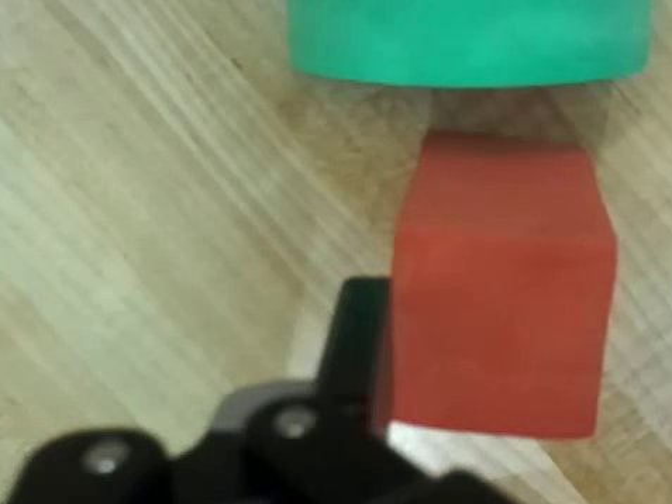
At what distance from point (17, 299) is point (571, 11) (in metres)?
0.157

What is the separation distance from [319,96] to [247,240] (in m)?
0.040

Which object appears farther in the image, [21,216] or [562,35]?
[21,216]

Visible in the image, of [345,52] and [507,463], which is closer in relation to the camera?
[345,52]

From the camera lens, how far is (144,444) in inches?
4.46

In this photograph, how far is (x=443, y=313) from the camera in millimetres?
171

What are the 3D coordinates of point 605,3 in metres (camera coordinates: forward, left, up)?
(0.197, -0.053, 0.049)

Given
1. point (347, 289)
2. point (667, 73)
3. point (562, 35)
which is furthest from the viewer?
point (667, 73)

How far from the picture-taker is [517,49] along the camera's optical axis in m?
0.194

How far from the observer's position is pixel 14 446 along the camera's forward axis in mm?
286

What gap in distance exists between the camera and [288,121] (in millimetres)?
246

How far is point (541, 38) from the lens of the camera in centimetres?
19.4

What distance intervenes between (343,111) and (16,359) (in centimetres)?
10.7

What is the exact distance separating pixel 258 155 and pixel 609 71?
0.088 meters

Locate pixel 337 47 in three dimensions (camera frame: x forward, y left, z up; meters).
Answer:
(0.208, 0.000, 0.041)

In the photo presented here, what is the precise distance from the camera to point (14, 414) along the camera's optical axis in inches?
11.14

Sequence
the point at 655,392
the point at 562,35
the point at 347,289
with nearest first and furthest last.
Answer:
the point at 347,289 < the point at 562,35 < the point at 655,392

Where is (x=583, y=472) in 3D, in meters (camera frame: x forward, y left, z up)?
(0.264, -0.064, -0.057)

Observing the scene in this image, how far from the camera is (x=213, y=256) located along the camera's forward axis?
260 millimetres

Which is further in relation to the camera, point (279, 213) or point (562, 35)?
point (279, 213)

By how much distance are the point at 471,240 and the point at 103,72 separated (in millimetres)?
119

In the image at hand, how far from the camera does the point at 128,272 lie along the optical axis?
265 millimetres

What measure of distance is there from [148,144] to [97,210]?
0.071 ft
